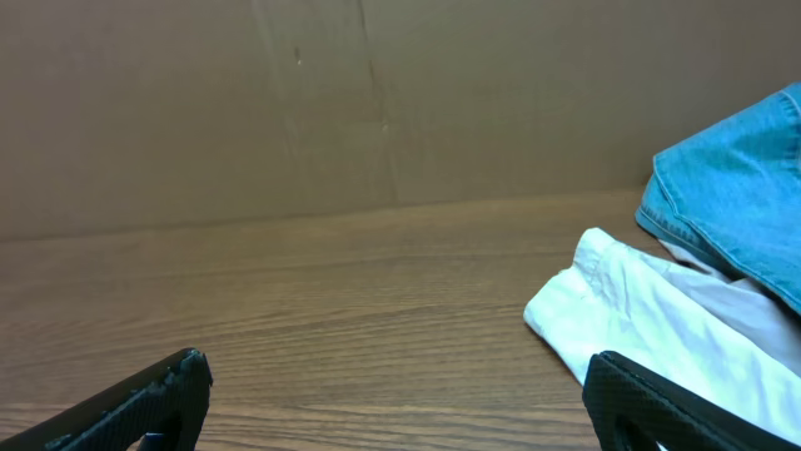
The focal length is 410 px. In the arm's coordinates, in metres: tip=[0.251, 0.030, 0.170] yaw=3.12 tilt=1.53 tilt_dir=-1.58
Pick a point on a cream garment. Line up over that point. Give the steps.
Cream garment: at (651, 327)
Going straight down, the gripper lands: below the image
Gap right in the image ~ 0.166 m
Gap up in the image ~ 0.166 m
Image right, in the arm's axes = (cos(yaw), sin(yaw)) = (cos(3.12), sin(3.12)) = (-1.000, 0.022)
Image up, in the arm's axes = (-sin(yaw), cos(yaw)) = (-0.022, -1.000)
Move = gap right * image right + gap up * image up = 0.166 * (-1.000, 0.022) + 0.166 * (-0.022, -1.000) = (-0.170, -0.162) m
New position = tip + move = (0.251, 0.030) + (-0.170, -0.162) = (0.081, -0.132) m
Distance to move = sqrt((-0.170)**2 + (-0.162)**2) = 0.235 m
Lined up already (within 0.02 m)? 0.235 >= 0.02, so no
